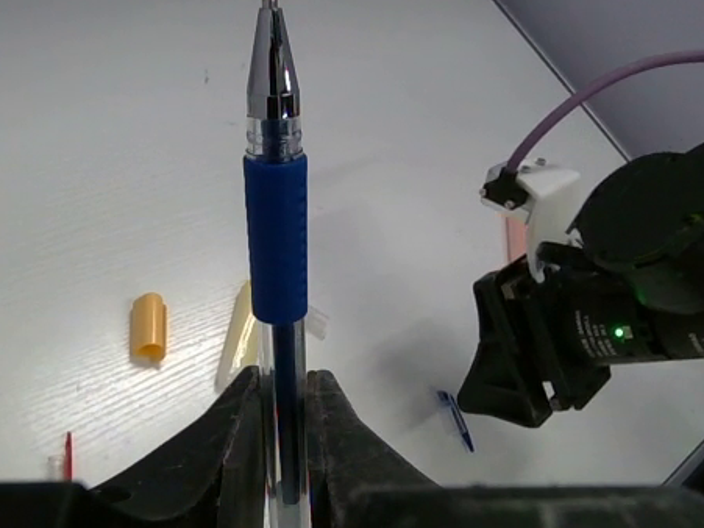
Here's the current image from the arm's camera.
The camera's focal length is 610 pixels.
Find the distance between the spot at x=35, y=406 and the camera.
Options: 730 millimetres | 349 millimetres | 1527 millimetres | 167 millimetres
349 millimetres
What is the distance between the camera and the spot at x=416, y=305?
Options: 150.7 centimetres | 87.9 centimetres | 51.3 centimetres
51.3 centimetres
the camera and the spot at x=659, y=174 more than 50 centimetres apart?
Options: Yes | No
No
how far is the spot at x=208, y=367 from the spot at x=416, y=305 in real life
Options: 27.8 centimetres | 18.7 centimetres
18.7 centimetres
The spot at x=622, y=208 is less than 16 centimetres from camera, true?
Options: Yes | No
No
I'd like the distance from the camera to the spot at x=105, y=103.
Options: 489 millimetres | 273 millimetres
489 millimetres
